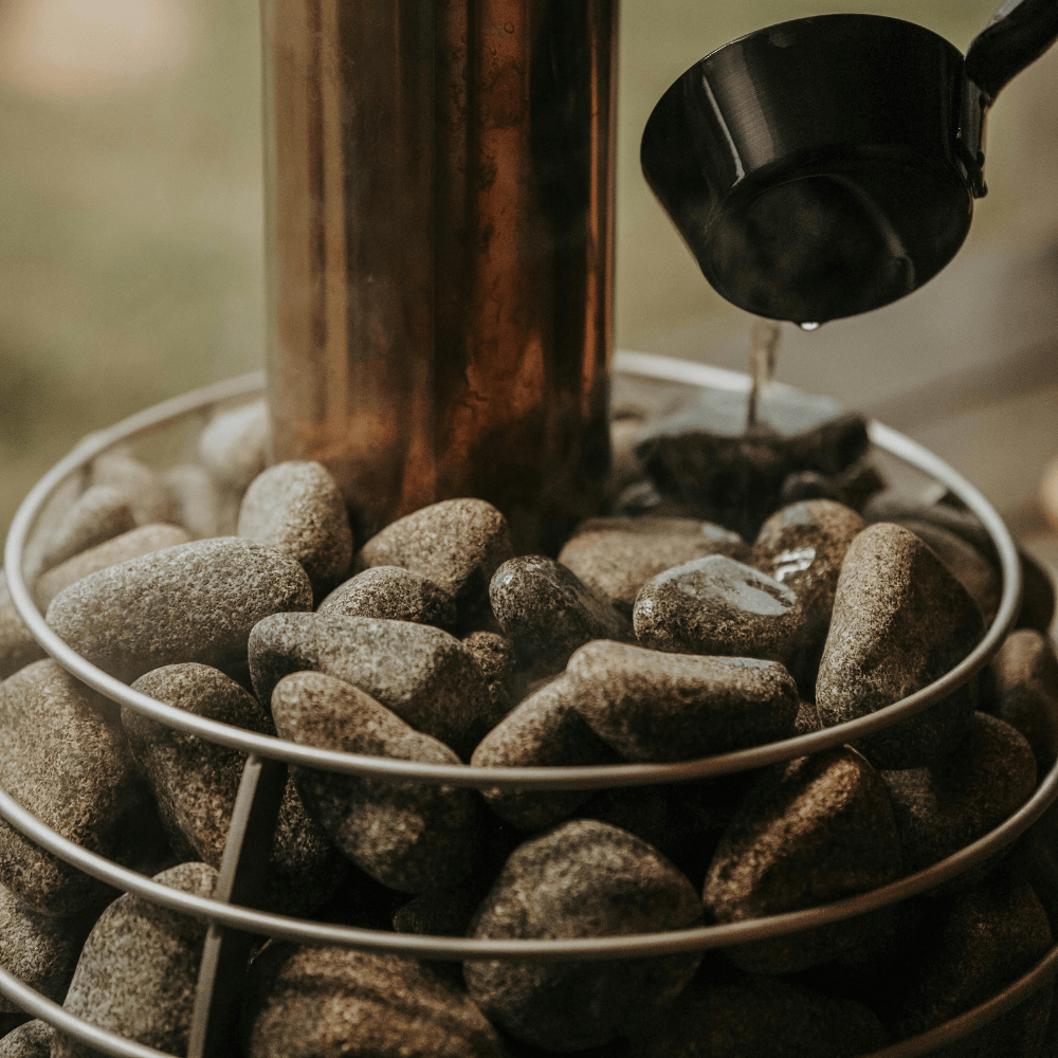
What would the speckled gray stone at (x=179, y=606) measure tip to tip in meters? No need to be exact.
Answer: 0.10 meters
